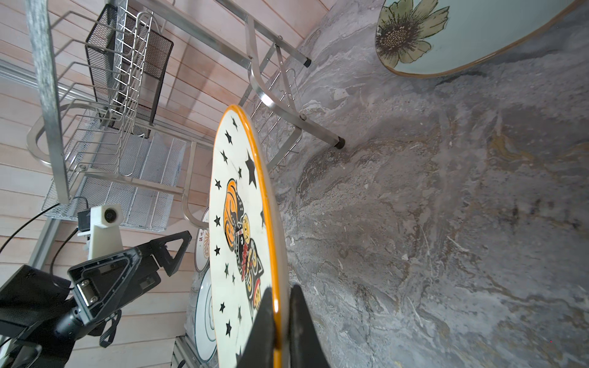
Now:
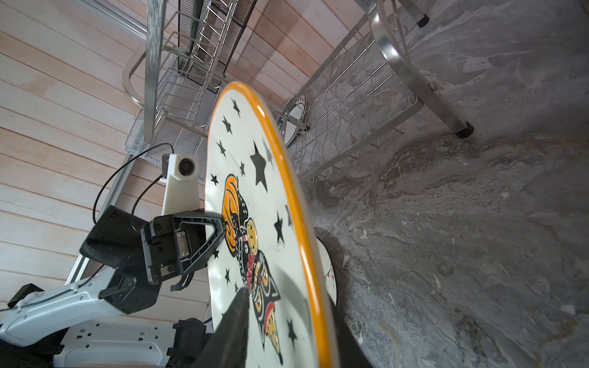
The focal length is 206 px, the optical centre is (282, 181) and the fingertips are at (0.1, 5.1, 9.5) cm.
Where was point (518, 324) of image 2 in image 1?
[384, 278]
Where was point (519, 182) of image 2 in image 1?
[372, 175]
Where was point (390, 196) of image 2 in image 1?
[305, 203]
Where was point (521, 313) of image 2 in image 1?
[385, 270]
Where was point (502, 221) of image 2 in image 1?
[367, 206]
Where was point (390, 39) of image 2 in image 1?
[264, 90]
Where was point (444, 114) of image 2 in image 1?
[322, 135]
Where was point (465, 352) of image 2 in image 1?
[362, 313]
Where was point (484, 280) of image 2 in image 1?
[364, 253]
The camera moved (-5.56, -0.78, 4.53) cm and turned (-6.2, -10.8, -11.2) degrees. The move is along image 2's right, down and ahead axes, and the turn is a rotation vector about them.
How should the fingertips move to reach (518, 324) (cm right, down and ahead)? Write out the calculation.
Match in image 1: (384, 278)
Lens distortion: small
Without the rotation = (384, 278) rotated by (6.2, 10.8, 11.2) degrees = (410, 283)
Shift in x = 410 − 518 = -108 px
Pixels from centre = 410 − 282 = 128 px
Depth = (focal length × move right − pixels from centre × move ahead) / shift = (206 × (-5.56) − 128 × 4.53) / (-108) = (-1145.36 − 579.84) / (-108) = -1725.2 / (-108) = 16.0 cm
Right of the camera ≈ 18.3 cm
Down from the camera ≈ 10.3 cm
From the fingertips = (right, down, depth) − fingertips = (18.3, 10.3, 16.0) − (0.1, 5.1, 9.5) = (18.2, 5.2, 6.5) cm
If I closed now, would that point be between the fingertips? no
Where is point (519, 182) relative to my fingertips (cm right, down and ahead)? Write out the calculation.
Match in image 1: (372, 175)
Lens distortion: small
Without the rotation = (372, 175) rotated by (6.2, 10.8, 11.2) degrees = (425, 175)
Shift in x = 425 − 519 = -94 px
Pixels from centre = 425 − 282 = 143 px
Depth = (focal length × move right − pixels from centre × move ahead) / shift = (206 × (-5.56) − 143 × 4.53) / (-94) = (-1145.36 − 647.79) / (-94) = -1793.15 / (-94) = 19.1 cm
Right of the camera = (x − centre x) × depth / focal length = (519 − 282) × 19.1 / 206 = 22.0 cm
Down from the camera = (y − centre y) × depth / focal length = (182 − 181) × 19.1 / 206 = 0.1 cm
From the fingertips = (right, down, depth) − fingertips = (22.0, 0.1, 19.1) − (0.1, 5.1, 9.5) = (21.9, -5.0, 9.6) cm
If I closed now, would that point be between the fingertips? no
